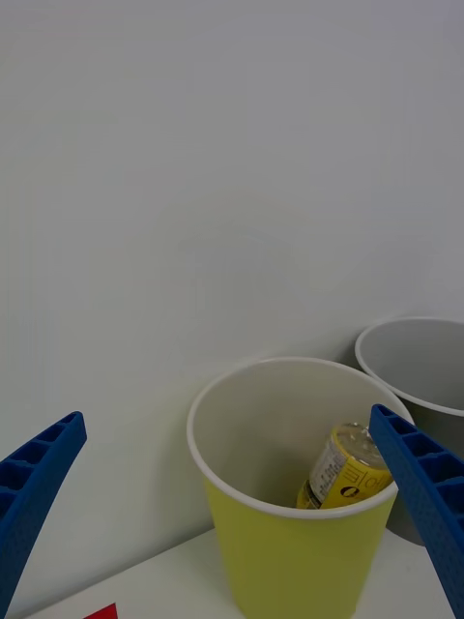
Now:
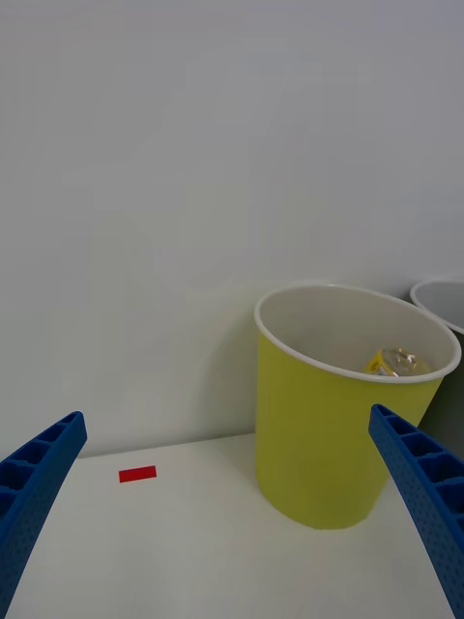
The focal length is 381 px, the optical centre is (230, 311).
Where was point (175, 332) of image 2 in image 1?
[105, 454]
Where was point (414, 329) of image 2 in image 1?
[363, 399]
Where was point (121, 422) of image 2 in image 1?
[65, 561]
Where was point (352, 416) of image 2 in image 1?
[313, 546]
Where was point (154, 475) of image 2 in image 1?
[115, 616]
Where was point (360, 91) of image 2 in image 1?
[256, 159]
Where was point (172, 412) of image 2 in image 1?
[124, 532]
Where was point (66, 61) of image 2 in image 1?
out of view
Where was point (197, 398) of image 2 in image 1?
[149, 510]
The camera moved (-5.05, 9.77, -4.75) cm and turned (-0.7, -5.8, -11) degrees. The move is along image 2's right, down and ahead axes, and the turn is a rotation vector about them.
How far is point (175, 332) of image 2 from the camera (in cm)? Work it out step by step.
Same point in image 1: (105, 454)
Lens distortion: small
Corrected for the turn = (105, 454) rotated by (0.7, 5.8, 11) degrees = (123, 423)
Parallax in y = 423 - 332 = 91 px
Pixels from centre = 423 - 311 = 112 px
Depth = (focal length * move down - pixels from centre * move ahead) / parallax = (381 * 9.77 - 112 * (-4.75)) / 91 = (3722.37 - (-532)) / 91 = 4254.37 / 91 = 46.8 cm
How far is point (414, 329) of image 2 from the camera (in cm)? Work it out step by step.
Same point in image 1: (363, 399)
Lens distortion: small
Corrected for the turn = (363, 399) rotated by (0.7, 5.8, 11) degrees = (387, 426)
Parallax in y = 426 - 329 = 97 px
Pixels from centre = 426 - 311 = 115 px
Depth = (focal length * move down - pixels from centre * move ahead) / parallax = (381 * 9.77 - 115 * (-4.75)) / 97 = (3722.37 - (-546.25)) / 97 = 4268.62 / 97 = 44.0 cm
